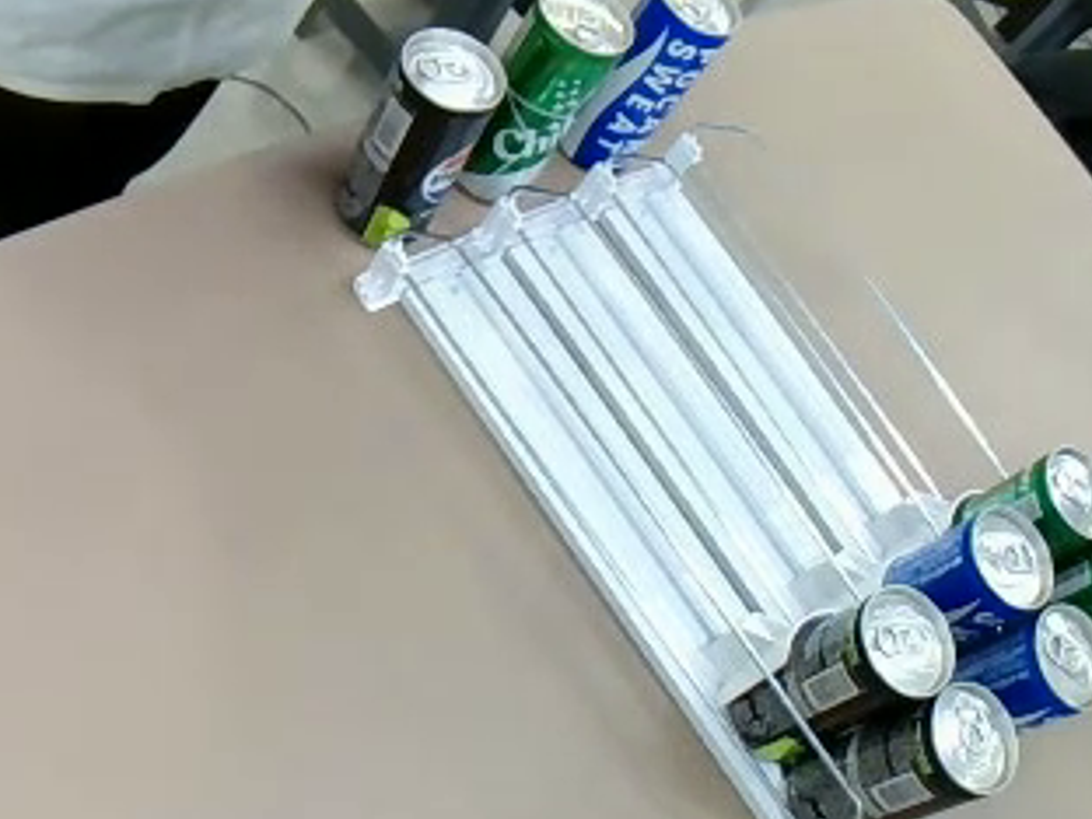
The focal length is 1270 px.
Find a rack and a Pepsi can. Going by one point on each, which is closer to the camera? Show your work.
Rack: at (649, 372), depth ≈ 68.4 cm
Pepsi can: at (985, 568), depth ≈ 55.5 cm
Compare the depths: 55.5 < 68.4
Answer: Pepsi can
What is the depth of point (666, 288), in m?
0.711
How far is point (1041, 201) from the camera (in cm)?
95.7
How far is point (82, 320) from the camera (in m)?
0.550
